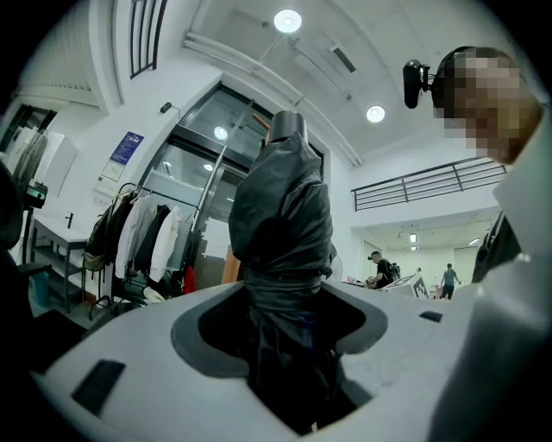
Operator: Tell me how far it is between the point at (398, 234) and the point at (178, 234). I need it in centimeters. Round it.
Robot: Approximately 622 centimetres.
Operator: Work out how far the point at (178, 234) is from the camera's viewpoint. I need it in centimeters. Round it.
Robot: Approximately 148 centimetres.
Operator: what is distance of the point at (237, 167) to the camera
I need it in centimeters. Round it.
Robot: Approximately 209 centimetres.
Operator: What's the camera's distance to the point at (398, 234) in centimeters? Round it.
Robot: Approximately 377 centimetres.
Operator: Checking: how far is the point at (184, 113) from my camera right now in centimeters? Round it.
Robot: Approximately 149 centimetres.
